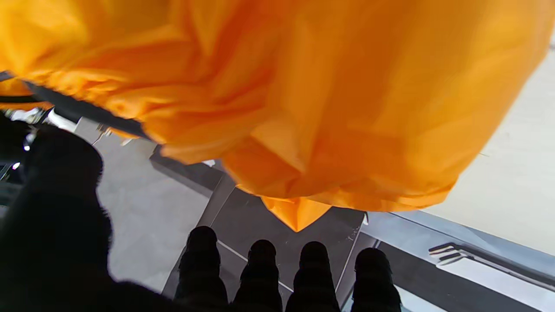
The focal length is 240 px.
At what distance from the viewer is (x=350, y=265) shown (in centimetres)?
43.4

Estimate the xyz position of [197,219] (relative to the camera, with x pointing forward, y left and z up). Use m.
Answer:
(0.664, 0.200, -0.163)

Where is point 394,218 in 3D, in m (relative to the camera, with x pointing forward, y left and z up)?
(0.446, -0.239, -0.107)

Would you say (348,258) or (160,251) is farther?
(160,251)

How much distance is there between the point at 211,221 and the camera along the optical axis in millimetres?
615

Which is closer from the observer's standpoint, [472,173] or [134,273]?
[472,173]

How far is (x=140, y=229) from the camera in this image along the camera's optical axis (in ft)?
2.351

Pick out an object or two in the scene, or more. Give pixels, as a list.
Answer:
- cover (304, 95)

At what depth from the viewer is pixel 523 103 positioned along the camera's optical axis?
0.156 m

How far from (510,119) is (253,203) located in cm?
47.2

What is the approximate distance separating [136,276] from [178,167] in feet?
1.080

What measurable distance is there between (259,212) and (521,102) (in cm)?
46.8

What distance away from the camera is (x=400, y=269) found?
414mm

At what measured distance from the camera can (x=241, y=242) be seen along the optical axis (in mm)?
537

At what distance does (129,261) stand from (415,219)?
0.732 m

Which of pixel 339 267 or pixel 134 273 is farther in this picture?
pixel 134 273

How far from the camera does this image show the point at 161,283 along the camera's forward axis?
2.009 feet

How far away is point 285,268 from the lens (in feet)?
1.545
